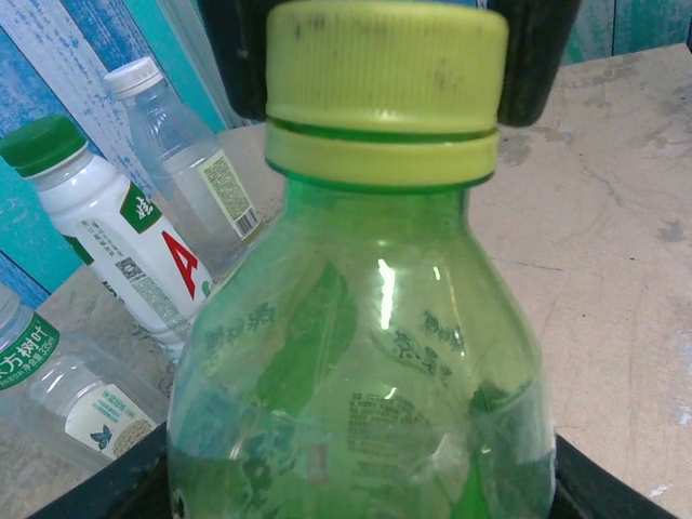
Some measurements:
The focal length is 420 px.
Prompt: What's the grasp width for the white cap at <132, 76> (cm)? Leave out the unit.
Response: 2.3

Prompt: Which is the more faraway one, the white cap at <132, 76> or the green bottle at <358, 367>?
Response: white cap

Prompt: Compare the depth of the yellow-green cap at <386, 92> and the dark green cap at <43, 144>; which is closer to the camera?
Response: yellow-green cap

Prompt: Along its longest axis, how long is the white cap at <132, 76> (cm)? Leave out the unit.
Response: 3.8

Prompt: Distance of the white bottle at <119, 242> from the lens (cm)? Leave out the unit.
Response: 25.8

